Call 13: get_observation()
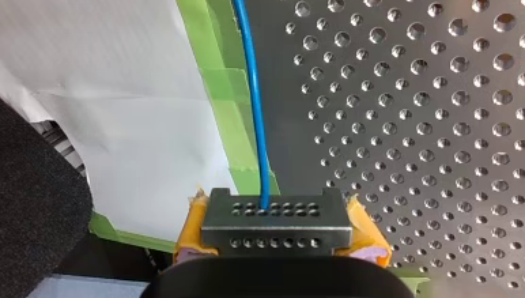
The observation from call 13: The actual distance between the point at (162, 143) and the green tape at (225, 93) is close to 11 cm.
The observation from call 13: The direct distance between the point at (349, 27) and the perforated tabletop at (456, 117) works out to 8 cm.
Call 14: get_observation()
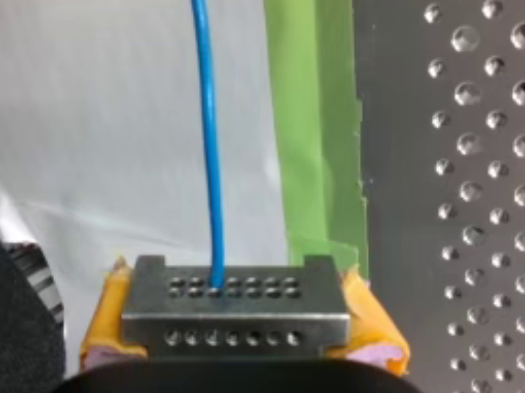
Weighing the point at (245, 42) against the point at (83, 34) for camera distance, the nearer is the point at (245, 42).
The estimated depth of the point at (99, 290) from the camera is 47 cm.
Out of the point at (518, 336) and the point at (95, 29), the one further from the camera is the point at (95, 29).
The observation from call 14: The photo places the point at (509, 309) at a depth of 27 cm.
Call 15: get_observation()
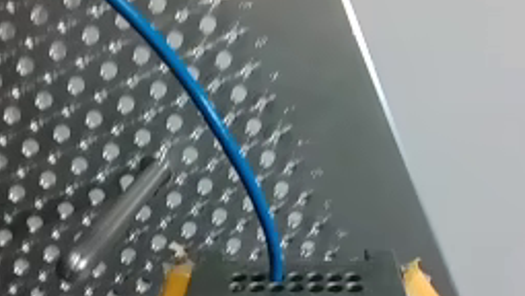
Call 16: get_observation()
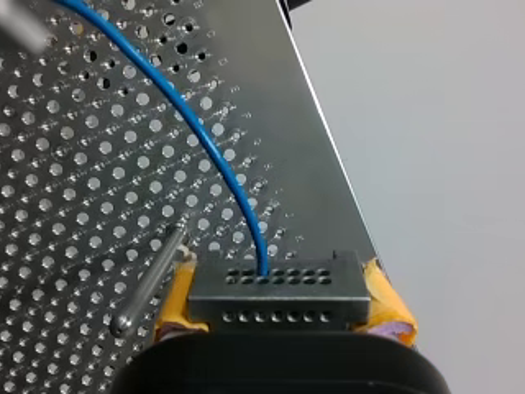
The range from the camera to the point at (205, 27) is 34 cm.
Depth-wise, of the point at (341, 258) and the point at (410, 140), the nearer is the point at (341, 258).
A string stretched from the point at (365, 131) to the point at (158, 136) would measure 15 cm.
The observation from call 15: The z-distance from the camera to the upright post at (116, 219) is 26 cm.
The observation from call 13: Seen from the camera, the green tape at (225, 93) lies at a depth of 30 cm.
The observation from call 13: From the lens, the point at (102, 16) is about 33 cm away.
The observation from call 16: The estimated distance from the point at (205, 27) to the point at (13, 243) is 21 cm.
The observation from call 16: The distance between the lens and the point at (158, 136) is 36 cm.
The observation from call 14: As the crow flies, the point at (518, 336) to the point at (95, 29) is 26 cm.
